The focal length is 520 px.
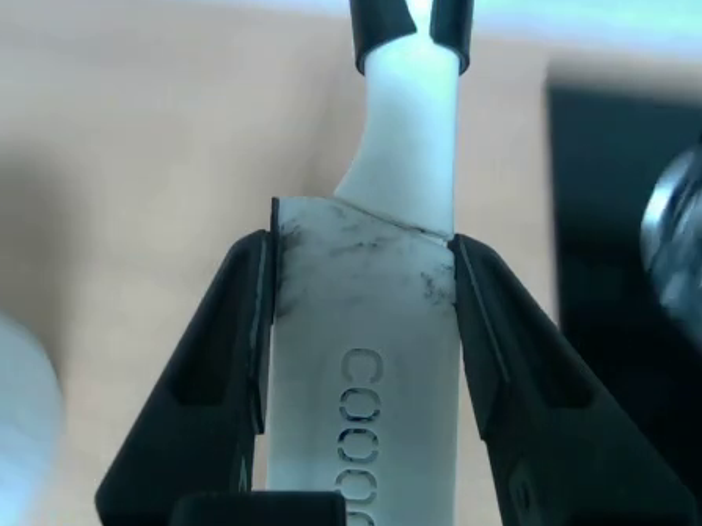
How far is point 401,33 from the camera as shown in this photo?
14.1 centimetres

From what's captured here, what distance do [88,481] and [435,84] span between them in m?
0.316

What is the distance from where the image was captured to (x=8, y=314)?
1.216 ft

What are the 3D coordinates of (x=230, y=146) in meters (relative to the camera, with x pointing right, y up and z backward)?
(-0.115, 0.109, -0.477)

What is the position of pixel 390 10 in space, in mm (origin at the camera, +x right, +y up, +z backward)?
(10, 69, -141)

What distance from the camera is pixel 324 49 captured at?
53.7cm

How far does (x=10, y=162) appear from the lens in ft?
1.499

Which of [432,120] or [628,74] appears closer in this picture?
[432,120]

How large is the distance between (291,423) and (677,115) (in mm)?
532

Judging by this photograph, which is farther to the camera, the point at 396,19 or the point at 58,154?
the point at 58,154

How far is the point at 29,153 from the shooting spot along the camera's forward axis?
464 millimetres

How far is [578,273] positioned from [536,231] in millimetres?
49

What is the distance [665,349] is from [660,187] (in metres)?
0.150

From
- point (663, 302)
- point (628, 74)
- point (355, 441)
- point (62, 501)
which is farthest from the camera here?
point (628, 74)

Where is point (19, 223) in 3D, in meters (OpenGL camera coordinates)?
(-0.281, 0.033, -0.417)

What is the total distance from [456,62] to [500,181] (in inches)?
13.47

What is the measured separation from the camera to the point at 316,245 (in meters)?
0.133

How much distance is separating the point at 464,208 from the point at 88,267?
313mm

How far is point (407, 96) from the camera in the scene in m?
0.139

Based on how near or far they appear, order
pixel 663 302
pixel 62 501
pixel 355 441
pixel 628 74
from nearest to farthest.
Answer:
1. pixel 355 441
2. pixel 62 501
3. pixel 663 302
4. pixel 628 74

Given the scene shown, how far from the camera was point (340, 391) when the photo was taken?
0.413ft

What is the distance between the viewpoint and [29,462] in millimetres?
284

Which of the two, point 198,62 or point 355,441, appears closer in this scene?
point 355,441
